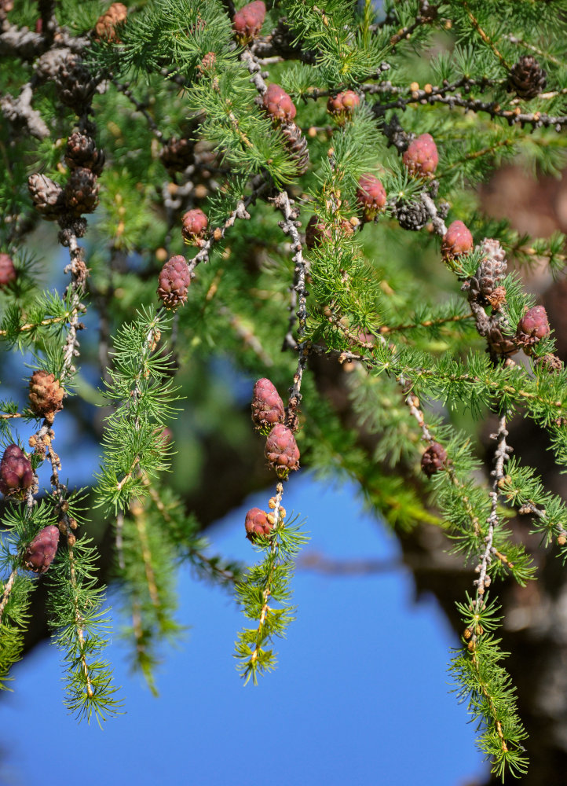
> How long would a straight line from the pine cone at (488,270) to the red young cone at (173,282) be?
15.0 centimetres
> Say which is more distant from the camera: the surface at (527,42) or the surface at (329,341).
the surface at (527,42)
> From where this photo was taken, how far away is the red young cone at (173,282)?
43.6 centimetres
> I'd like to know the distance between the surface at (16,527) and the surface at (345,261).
19.5 centimetres
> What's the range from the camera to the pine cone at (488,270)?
44.1 centimetres
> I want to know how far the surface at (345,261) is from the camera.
43.2 centimetres
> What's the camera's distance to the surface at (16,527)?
42.6 centimetres
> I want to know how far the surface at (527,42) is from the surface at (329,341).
25.1 centimetres
